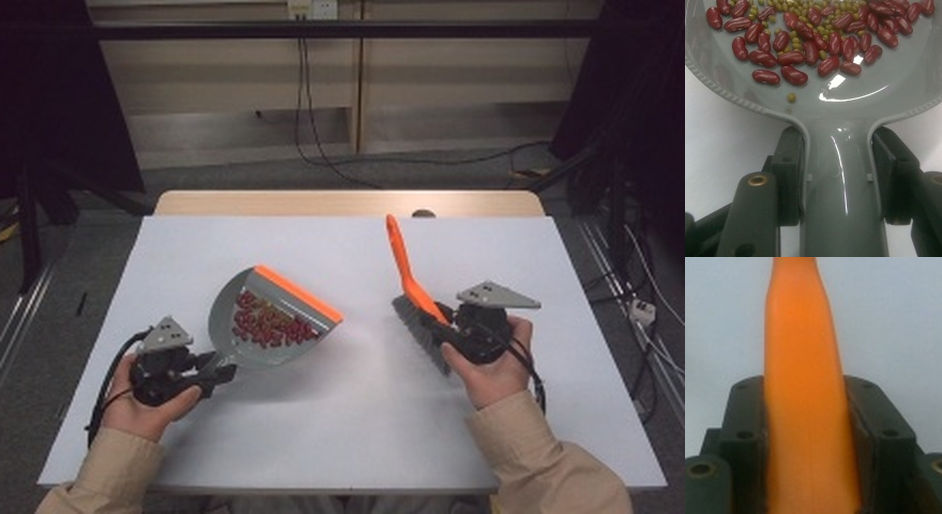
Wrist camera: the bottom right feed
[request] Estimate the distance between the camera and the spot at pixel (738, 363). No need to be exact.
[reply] roughly 24 cm
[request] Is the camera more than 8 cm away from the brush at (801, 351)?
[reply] yes
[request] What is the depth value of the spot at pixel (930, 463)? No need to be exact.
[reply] roughly 7 cm
